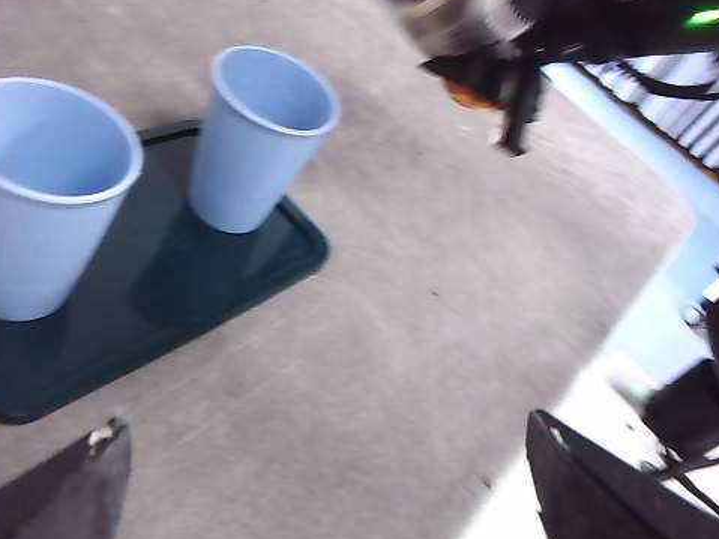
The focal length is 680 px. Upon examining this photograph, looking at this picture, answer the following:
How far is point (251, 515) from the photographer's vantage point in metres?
0.36

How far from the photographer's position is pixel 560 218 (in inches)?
28.99

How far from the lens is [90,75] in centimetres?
52.7

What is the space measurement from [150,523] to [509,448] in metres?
0.26

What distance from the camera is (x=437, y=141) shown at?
2.362ft

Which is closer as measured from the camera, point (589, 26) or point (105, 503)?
point (105, 503)

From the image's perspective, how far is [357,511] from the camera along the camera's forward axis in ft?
1.29

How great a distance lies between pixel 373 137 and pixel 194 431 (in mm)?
378

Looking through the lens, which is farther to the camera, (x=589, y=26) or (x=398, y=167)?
(x=398, y=167)

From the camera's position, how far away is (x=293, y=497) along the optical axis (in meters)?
0.38

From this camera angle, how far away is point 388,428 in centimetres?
44.2

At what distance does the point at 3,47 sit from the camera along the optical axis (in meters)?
0.50

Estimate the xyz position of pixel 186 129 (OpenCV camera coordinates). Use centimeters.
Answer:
(-13.6, -11.0, 53.1)

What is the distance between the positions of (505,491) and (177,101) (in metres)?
0.39

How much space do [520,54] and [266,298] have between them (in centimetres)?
22.2

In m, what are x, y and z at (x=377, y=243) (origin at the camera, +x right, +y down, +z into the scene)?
(0.015, -0.021, 0.563)

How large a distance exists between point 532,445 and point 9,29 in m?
0.54

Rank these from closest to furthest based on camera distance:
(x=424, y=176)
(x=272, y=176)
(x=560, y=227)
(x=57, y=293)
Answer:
(x=57, y=293), (x=272, y=176), (x=424, y=176), (x=560, y=227)

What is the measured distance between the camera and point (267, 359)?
1.419 ft

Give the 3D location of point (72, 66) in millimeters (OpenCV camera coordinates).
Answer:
(-223, -158, 524)

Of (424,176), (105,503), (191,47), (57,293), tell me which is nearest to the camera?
(105,503)

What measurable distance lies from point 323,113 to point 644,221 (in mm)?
520
